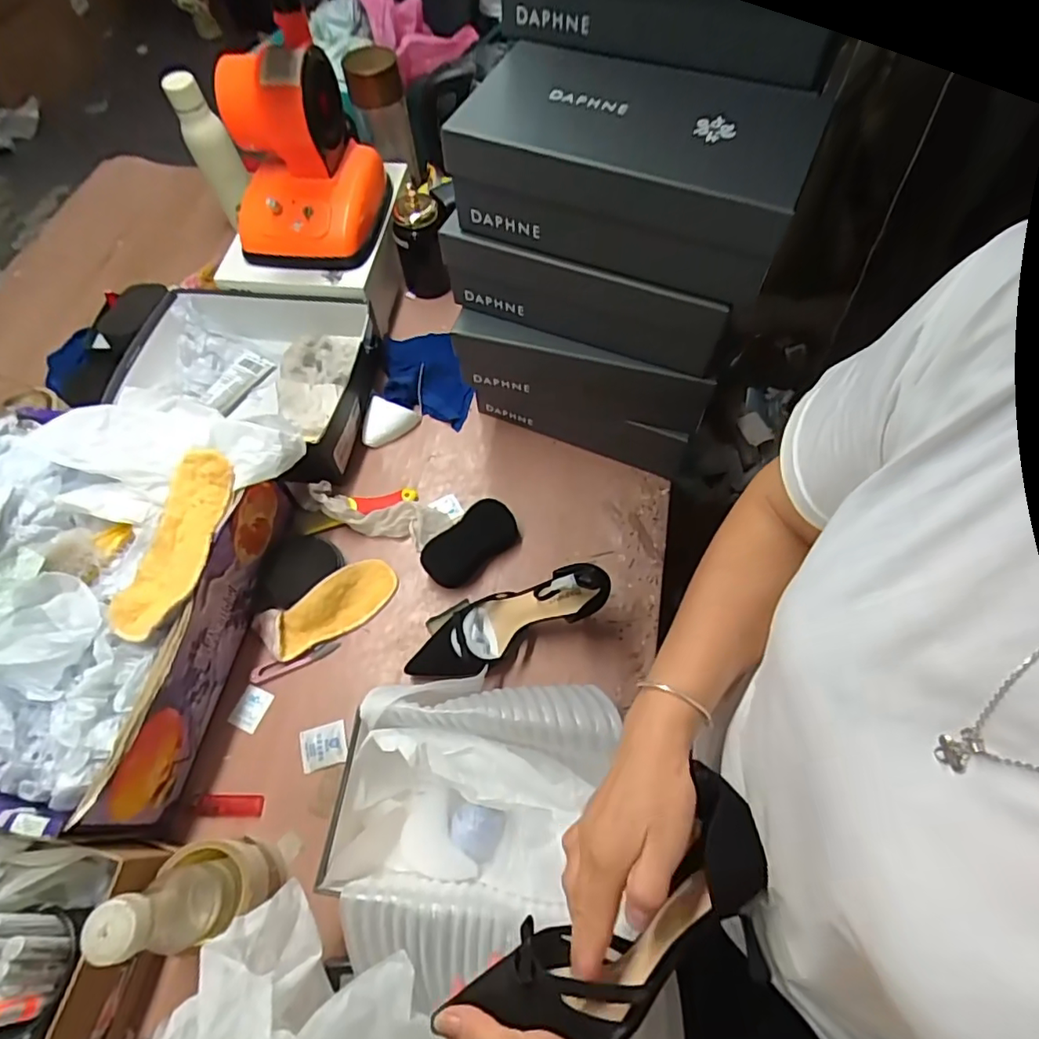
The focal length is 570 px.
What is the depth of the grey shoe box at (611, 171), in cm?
52.5
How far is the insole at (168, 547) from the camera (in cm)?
58.6
